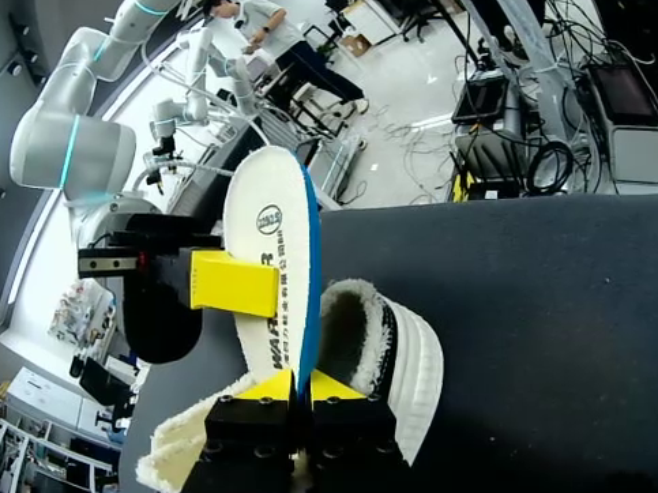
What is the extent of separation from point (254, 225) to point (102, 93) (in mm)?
5209

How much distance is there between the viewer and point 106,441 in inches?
82.59

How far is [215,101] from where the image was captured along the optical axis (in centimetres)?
168.1

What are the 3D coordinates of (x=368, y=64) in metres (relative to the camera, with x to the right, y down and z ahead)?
(0.536, -2.265, 3.053)

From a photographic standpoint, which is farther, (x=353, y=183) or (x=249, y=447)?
(x=353, y=183)

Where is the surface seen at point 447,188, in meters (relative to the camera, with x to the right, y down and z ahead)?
(0.550, -0.272, 1.239)

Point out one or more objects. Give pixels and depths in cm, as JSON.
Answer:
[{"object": "insole", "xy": [270, 253], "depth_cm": 12.0}]

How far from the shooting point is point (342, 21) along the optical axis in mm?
4055

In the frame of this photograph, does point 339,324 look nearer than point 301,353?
No

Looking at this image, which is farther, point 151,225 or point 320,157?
point 320,157

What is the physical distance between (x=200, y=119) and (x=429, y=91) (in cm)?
155.6

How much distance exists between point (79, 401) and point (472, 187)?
15.688 feet

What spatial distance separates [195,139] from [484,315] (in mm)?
4203

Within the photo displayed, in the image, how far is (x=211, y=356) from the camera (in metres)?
0.32

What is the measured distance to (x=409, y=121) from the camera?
176.0cm

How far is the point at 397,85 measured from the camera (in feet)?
7.22

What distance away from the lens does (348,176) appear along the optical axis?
1891 mm

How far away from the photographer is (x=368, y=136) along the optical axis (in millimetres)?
2034
